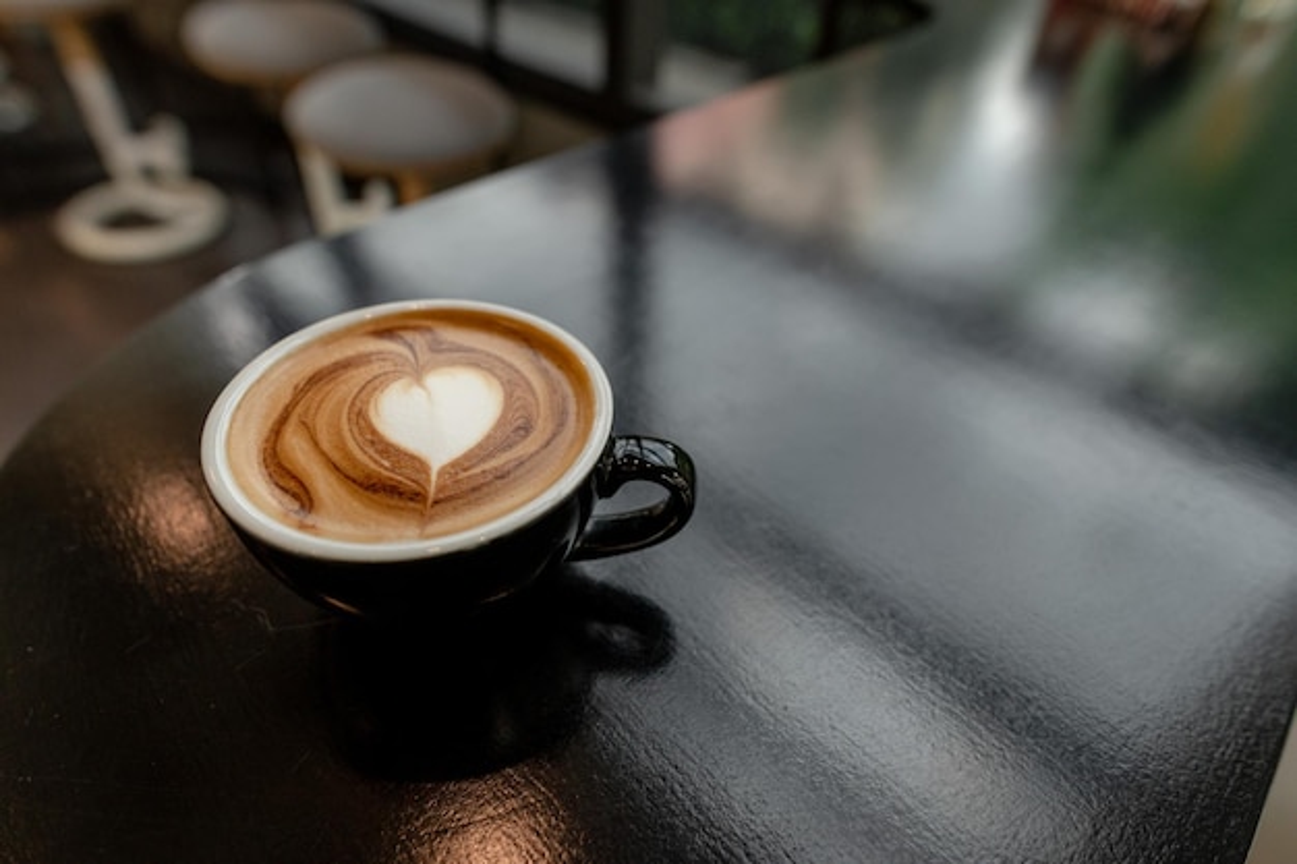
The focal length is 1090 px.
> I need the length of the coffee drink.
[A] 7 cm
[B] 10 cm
B
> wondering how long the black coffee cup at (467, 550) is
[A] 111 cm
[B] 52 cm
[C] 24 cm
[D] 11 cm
D
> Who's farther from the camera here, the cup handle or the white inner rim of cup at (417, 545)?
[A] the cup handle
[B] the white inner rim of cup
A
